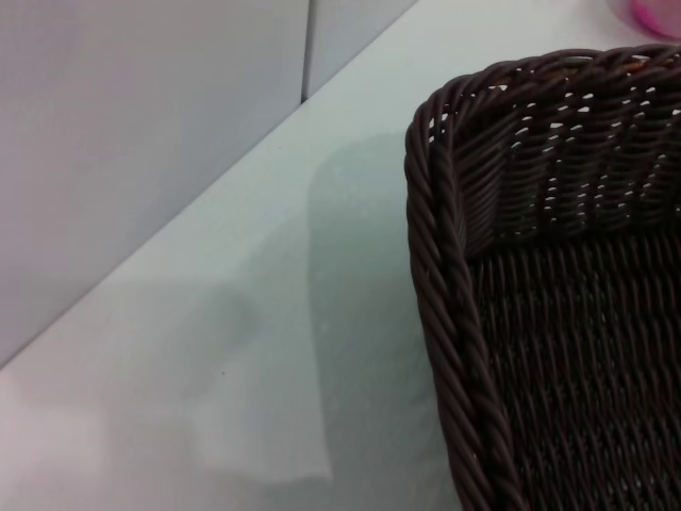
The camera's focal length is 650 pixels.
**The spot at 666,325 — depth? Roughly is fine.**
27 cm

**Who is nearer to the camera, the spot at 359,59 or the spot at 571,493?**
the spot at 571,493

**What's the camera depth reading for the spot at 88,346? Roughly is fine.**
26 cm

**Estimate the distance from the camera to the spot at 304,216. Roughly is fine.**
29 cm

**How far is the spot at 548,362 from me, looking through this camera? Roughly is fine.**
26 cm

**What distance is the spot at 31,210 from the camera at? Roughly is fine.**
21 cm

